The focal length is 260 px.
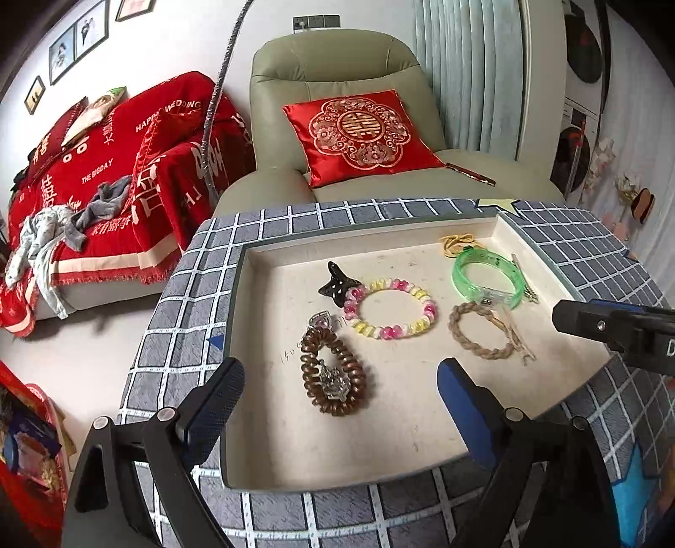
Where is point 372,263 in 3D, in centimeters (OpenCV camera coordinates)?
(3.1, -2.5, 25.3)

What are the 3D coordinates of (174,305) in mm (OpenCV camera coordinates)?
(-171, 18, 229)

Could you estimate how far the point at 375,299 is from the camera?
218 millimetres

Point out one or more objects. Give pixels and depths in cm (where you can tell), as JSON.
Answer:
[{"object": "brown coil bracelet", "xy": [335, 371]}, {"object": "cream tray", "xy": [270, 421], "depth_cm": 15.0}]

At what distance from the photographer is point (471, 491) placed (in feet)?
0.35

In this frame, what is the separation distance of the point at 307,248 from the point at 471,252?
16.5 cm

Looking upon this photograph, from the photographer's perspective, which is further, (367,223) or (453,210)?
(453,210)

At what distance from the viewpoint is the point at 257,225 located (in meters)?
0.33

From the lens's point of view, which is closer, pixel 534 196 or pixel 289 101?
pixel 534 196

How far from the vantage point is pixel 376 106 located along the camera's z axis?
0.70 m

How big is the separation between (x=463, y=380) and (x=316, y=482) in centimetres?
10.5

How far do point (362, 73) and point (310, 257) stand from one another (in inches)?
38.06

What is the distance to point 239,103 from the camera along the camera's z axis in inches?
42.35

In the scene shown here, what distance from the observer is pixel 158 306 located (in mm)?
228

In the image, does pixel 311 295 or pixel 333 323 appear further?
pixel 311 295

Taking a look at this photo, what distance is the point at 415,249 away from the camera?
0.871 ft

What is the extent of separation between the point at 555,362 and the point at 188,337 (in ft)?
1.06

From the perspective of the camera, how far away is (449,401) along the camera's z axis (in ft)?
0.30
